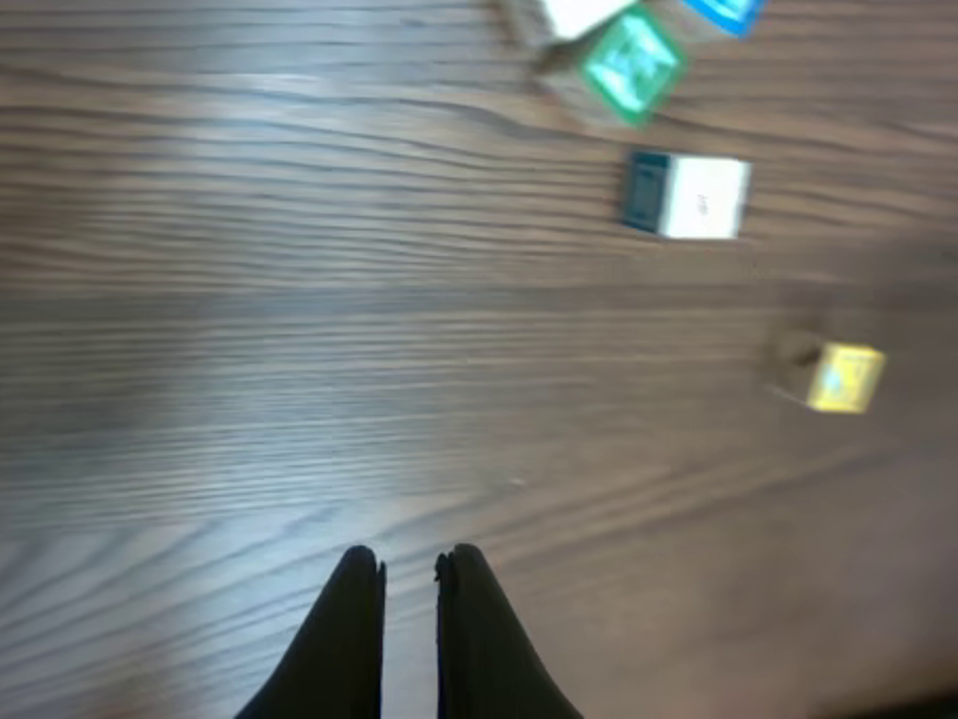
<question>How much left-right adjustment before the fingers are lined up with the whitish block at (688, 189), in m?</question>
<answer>0.105 m to the right</answer>
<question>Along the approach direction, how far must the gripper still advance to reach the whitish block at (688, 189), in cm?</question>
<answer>17.7 cm</answer>
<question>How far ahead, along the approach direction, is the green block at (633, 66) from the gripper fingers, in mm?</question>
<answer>174 mm</answer>
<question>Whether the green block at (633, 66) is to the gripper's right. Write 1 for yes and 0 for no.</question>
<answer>1</answer>
